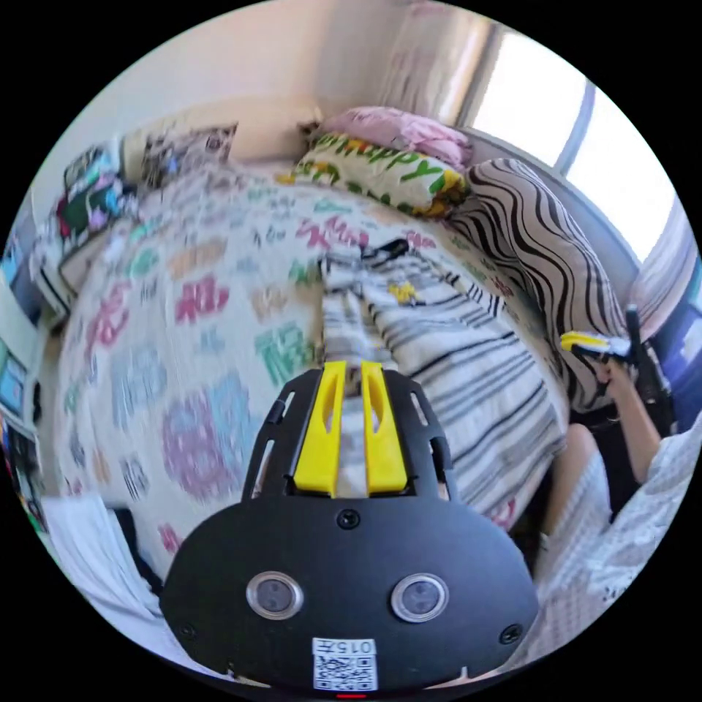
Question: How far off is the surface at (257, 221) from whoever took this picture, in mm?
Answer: Maybe 685 mm.

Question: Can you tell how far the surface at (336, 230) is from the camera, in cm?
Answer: I'd say 70.9 cm.

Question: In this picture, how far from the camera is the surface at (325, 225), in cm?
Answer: I'd say 72.3 cm.

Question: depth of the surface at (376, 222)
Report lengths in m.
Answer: Roughly 0.829 m from the viewpoint.

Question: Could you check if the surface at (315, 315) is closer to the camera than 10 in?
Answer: no

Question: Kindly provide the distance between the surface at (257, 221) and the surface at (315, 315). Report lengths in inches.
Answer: Roughly 23.6 in.

